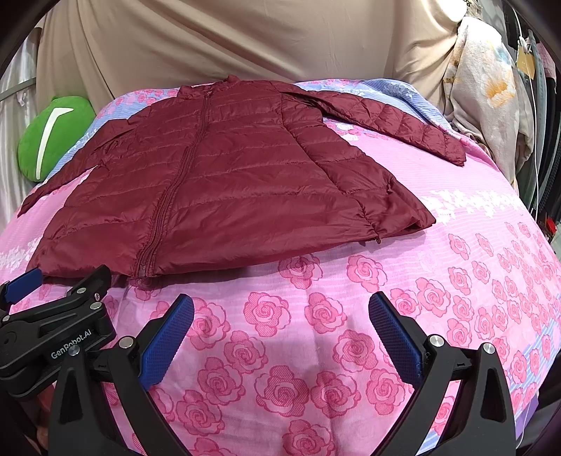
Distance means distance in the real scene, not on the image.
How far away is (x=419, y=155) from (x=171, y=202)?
0.454 metres

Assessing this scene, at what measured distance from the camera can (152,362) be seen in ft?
0.200

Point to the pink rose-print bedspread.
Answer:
(473, 218)

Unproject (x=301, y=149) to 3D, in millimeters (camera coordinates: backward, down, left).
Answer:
(-305, -129, -30)

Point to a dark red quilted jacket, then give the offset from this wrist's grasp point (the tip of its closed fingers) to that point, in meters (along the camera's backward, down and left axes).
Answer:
(217, 182), offset (-0.121, -0.100, 0.078)

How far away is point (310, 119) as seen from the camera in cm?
38.7

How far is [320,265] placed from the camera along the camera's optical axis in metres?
0.200

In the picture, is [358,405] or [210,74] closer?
[358,405]

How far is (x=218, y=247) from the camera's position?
18.2 cm

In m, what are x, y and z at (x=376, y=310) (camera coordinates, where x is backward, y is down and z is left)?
(-0.103, 0.040, -0.051)

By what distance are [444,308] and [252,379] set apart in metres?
0.194

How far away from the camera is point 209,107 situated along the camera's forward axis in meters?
0.399

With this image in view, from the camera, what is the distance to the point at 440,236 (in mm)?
227

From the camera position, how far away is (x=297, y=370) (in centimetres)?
13.9

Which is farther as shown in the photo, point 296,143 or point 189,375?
point 296,143

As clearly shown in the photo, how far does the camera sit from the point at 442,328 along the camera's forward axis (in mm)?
151

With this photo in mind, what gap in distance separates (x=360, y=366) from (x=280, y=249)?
4.65 inches

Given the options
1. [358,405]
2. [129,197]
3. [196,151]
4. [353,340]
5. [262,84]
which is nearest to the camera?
[358,405]

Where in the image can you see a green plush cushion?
(48, 137)

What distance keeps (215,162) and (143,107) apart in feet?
1.797
